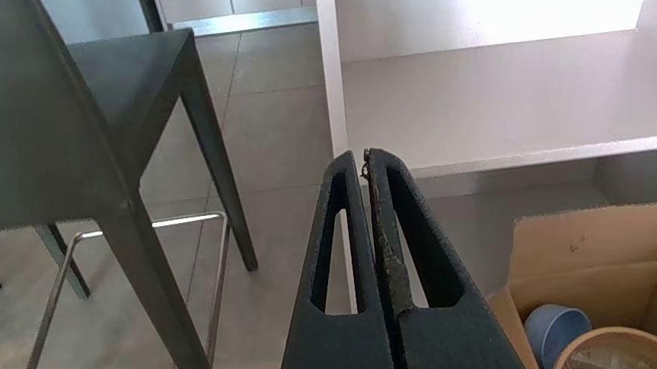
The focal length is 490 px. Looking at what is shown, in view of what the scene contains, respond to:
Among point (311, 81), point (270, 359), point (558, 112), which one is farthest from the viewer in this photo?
point (311, 81)

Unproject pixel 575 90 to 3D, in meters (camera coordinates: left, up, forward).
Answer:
(-0.365, 0.139, 0.716)

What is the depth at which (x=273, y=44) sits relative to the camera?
6.965 feet

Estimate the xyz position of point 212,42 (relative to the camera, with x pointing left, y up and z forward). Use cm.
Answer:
(53.3, 64.6, 219.5)

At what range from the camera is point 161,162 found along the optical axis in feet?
4.970

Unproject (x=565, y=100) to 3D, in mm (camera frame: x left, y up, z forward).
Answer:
(-339, 122, 696)

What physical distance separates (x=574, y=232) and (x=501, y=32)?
383 millimetres

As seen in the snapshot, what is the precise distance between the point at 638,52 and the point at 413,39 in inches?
14.51

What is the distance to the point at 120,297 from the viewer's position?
110.7 cm

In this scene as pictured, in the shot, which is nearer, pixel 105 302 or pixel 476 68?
pixel 476 68

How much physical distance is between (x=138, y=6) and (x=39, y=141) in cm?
193.2

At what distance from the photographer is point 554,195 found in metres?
1.042

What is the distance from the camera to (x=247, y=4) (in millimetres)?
2204

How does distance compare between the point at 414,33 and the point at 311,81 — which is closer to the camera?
the point at 414,33

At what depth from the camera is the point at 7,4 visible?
1.197ft

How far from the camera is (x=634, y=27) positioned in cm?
86.4

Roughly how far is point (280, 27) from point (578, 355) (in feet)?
6.324

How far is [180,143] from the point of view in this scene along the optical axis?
158.7cm

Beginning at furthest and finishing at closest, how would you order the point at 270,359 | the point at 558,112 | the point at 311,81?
the point at 311,81 > the point at 270,359 > the point at 558,112

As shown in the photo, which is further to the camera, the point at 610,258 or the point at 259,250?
the point at 259,250

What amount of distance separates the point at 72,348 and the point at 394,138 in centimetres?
83.1

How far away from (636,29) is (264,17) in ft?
5.574

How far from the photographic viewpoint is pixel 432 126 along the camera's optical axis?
68.0 cm
